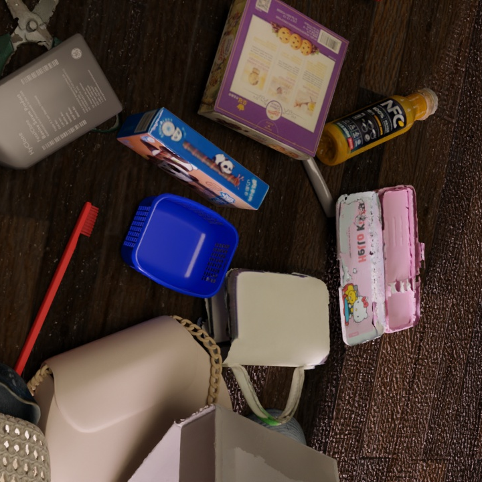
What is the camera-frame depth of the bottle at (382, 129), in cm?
79.5
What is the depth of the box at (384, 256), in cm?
82.7
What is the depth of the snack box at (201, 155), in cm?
66.1
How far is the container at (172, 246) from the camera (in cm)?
67.8
